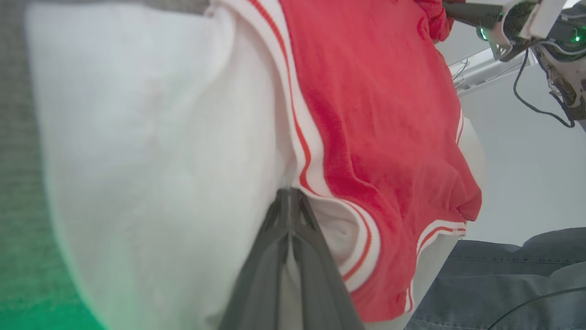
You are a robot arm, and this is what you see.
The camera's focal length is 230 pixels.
[request] At what distance from the camera does the spot at (428, 311) appear?
[reply] 473 mm.
[request] At what distance from the camera does the spot at (480, 316) appear?
[reply] 432 mm.
[request] At what distance from the camera does the spot at (471, 291) appear?
[reply] 469 mm.
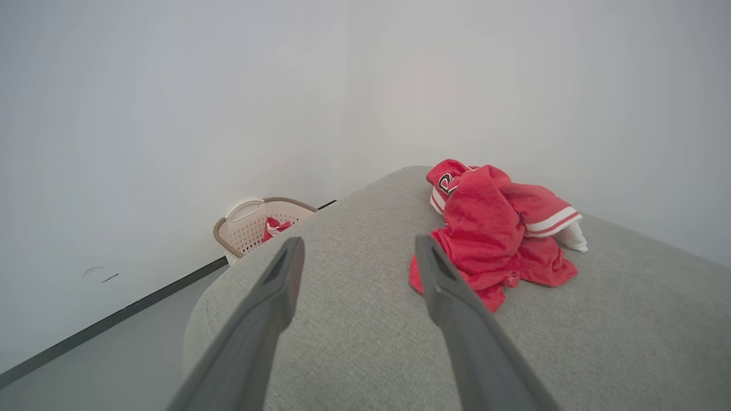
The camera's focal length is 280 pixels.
[request] At what distance from the camera does the spot at (599, 236) appear?
[reply] 334 mm.
[request] At what distance from the camera does the spot at (423, 217) appear?
[reply] 362 mm.
[request] At what distance from the camera does the spot at (515, 73) appear?
[reply] 548 mm.
